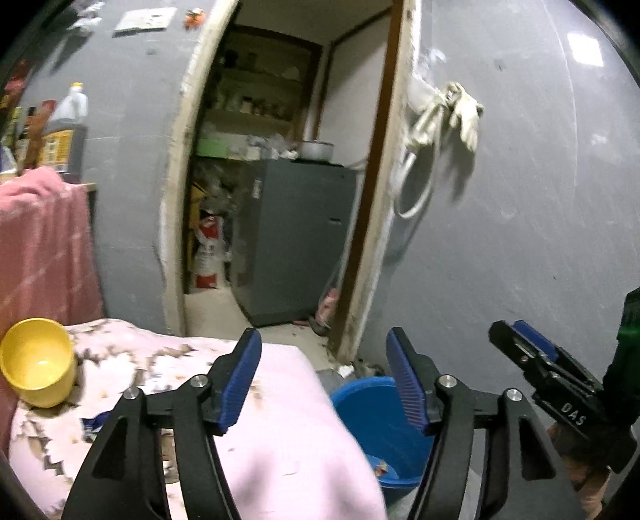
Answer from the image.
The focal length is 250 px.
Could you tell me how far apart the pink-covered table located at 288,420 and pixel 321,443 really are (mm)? Around 48 mm.
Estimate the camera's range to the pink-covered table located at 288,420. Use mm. Around 249 mm.
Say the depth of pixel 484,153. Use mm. Around 597 mm.
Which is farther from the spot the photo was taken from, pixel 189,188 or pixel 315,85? Pixel 315,85.
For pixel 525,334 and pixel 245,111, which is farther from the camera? Pixel 245,111.
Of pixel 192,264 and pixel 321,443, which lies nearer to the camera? Pixel 321,443.
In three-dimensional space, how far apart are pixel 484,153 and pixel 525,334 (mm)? Around 698 mm.
